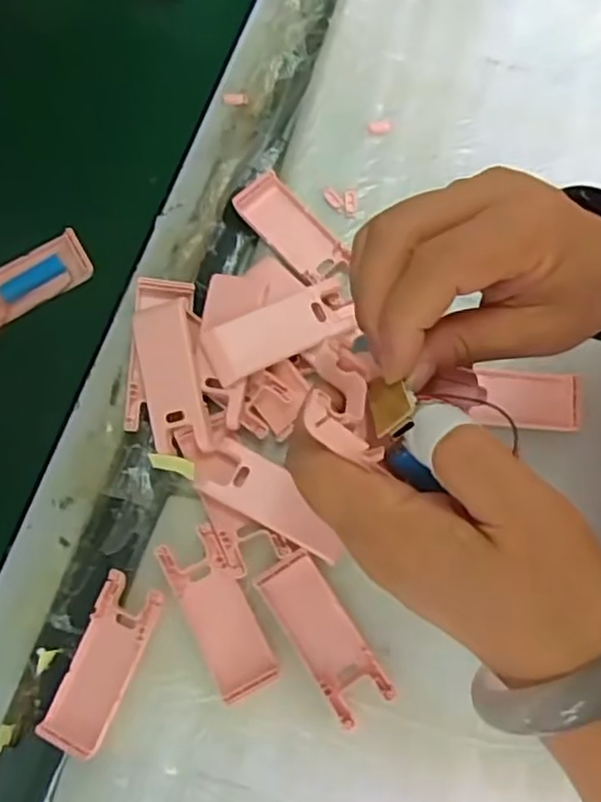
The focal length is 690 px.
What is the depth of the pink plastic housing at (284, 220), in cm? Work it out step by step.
Edge pixels: (249, 184), (334, 274)
Physical size ~ 8.9 cm
Apparent size = sqrt((334 - 249)**2 + (274 - 184)**2) = 124 px
Distance from the camera = focal length * physical size / apparent size = 690 * 8.9 / 124 = 49.5 cm
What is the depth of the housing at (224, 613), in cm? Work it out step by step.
Edge pixels: (164, 546), (237, 698)
Physical size ~ 10.5 cm
Apparent size = sqrt((237 - 164)**2 + (698 - 546)**2) = 169 px
Distance from the camera = focal length * physical size / apparent size = 690 * 10.5 / 169 = 42.9 cm
